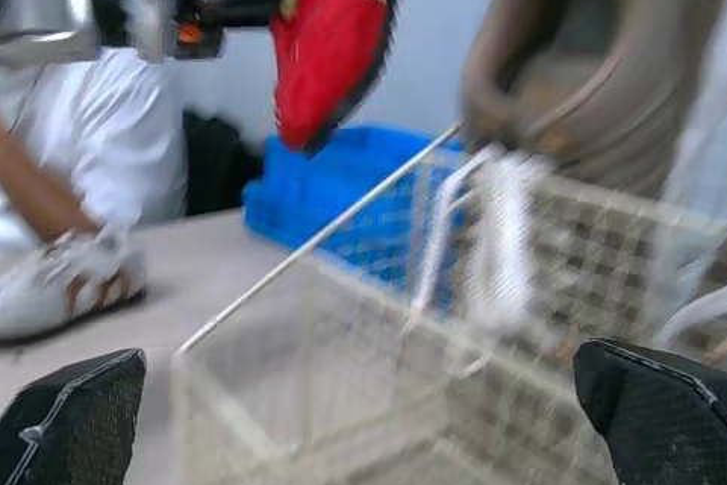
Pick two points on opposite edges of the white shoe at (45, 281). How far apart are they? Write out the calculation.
True size ≈ 6.4 cm
Endpoints: (35, 253), (62, 326)
Size in the image = sqrt((62 - 35)^2 + (326 - 253)^2) = 78 px
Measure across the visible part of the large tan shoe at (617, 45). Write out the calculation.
True size ≈ 8.1 cm
Endpoints: (490, 9), (699, 69)
Size in the image = sqrt((699 - 490)^2 + (69 - 9)^2) = 217 px
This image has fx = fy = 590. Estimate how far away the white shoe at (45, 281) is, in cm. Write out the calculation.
Depth = focal length * true size / size in the image = 590 * 6.4 / 78 = 48.4 cm
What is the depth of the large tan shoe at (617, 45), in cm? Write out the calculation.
Depth = focal length * true size / size in the image = 590 * 8.1 / 217 = 22.0 cm
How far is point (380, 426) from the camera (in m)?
0.361
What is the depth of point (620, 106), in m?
0.208
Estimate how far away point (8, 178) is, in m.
0.801
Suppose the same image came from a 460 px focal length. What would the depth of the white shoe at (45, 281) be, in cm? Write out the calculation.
Depth = focal length * true size / size in the image = 460 * 6.4 / 78 = 37.7 cm
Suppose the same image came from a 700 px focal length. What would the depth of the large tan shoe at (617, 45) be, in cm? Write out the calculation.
Depth = focal length * true size / size in the image = 700 * 8.1 / 217 = 26.1 cm
